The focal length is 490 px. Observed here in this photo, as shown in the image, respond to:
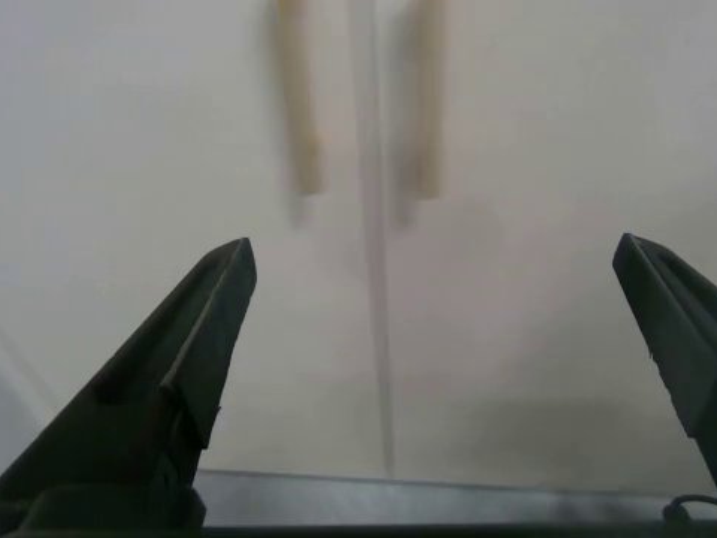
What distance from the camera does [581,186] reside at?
1.063 ft

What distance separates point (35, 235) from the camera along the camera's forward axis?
421 millimetres

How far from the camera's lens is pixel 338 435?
59.8 cm

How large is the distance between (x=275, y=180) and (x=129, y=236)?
0.142 meters

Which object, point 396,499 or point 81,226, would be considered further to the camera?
point 396,499

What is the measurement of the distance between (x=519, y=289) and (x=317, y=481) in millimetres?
578

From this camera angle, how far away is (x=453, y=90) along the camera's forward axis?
0.291 meters

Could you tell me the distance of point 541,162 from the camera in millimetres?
316

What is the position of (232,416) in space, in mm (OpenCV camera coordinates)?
(-148, 174, 591)

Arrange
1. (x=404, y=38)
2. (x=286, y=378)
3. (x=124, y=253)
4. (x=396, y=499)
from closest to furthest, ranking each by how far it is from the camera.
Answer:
(x=404, y=38) → (x=124, y=253) → (x=286, y=378) → (x=396, y=499)

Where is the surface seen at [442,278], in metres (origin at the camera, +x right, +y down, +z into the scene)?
(0.070, 0.008, 0.398)

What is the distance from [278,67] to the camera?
297 mm

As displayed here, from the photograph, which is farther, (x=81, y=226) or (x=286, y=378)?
(x=286, y=378)

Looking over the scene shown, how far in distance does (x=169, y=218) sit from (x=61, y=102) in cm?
10.2

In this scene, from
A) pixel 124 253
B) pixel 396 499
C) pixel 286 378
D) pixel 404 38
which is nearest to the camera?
pixel 404 38

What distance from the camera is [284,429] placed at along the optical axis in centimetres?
59.8

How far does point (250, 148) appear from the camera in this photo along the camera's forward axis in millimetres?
338

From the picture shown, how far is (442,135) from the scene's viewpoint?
0.311 metres

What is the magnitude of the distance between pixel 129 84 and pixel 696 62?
0.340m

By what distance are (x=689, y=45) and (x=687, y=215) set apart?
12.5 cm

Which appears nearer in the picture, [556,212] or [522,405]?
[556,212]

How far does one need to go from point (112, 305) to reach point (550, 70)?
0.418 metres

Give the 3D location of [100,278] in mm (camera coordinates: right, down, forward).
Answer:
(-225, 9, 449)
